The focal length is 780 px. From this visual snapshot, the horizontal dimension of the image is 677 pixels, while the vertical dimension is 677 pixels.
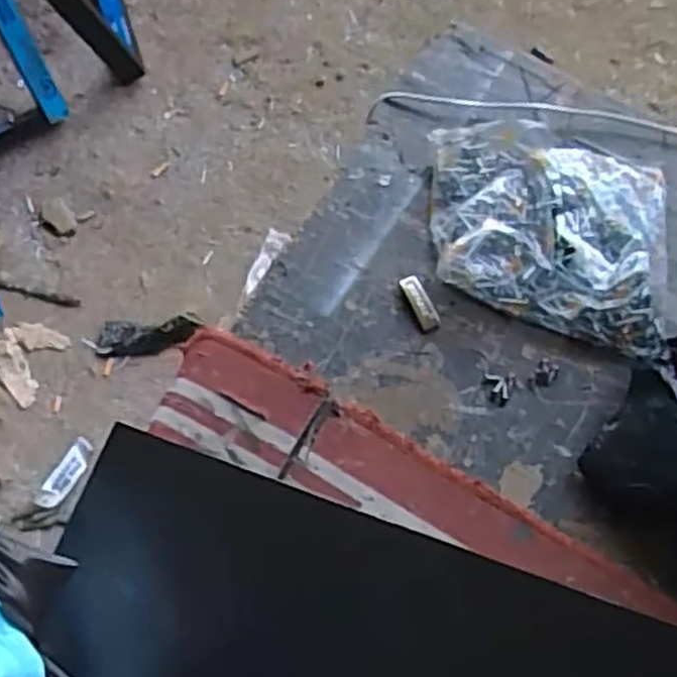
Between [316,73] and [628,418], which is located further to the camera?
[316,73]

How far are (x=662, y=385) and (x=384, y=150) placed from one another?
28.6cm

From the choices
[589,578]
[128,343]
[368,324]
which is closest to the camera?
[589,578]

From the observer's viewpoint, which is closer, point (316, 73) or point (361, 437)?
point (361, 437)

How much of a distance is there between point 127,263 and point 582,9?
1118 mm

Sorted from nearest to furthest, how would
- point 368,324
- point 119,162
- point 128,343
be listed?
point 368,324 → point 128,343 → point 119,162

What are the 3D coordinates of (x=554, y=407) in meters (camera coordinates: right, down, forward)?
(0.158, 0.050, 0.572)

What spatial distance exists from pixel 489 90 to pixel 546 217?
0.461 ft

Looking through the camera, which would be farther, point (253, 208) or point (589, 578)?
point (253, 208)

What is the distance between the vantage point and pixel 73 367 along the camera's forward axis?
1.347 m

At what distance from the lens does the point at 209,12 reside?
168.5 centimetres

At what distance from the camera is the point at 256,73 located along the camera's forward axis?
160.7 cm

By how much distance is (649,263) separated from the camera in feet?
1.888

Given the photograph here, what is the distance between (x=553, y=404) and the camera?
1.881 feet

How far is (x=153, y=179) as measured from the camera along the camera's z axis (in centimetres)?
149.8

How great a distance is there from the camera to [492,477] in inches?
21.71

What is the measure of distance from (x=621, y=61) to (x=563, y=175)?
1208mm

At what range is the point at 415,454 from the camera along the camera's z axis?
1.803 ft

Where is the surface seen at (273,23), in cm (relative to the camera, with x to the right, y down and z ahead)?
(-13.3, -64.9, 165.2)

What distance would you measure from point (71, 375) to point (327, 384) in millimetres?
897

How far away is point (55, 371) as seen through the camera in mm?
1344

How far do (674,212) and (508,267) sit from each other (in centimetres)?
15.2

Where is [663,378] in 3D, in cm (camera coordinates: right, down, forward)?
(21.8, 2.7, 52.6)
